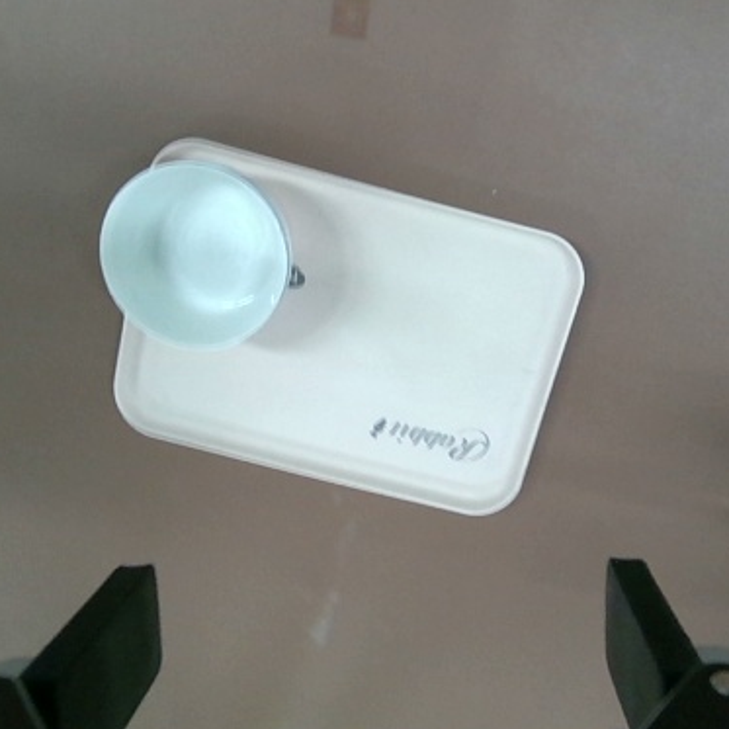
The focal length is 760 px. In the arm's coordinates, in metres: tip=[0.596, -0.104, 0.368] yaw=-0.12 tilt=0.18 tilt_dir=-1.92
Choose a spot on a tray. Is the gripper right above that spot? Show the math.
Tray: pixel (430, 378)
Where the gripper would land: (440, 237)
Error right in the image: about -0.010 m
Error up in the image: about -0.104 m
Image right, in the arm's axes = (cos(yaw), sin(yaw)) = (cos(-0.12), sin(-0.12)) = (0.993, -0.120)
Image up, in the arm's axes = (-sin(yaw), cos(yaw)) = (0.120, 0.993)
Move = error right * image right + error up * image up = -0.010 * (0.993, -0.120) + (-0.104) * (0.120, 0.993) = (-0.022, -0.102) m
Target = tip + move = (0.596, -0.104) + (-0.022, -0.102) = (0.574, -0.206) m
Length of the move = sqrt((-0.022)^2 + (-0.102)^2) = 0.104 m
Lined up (within 0.02 m)? 0.104 >= 0.02, so no
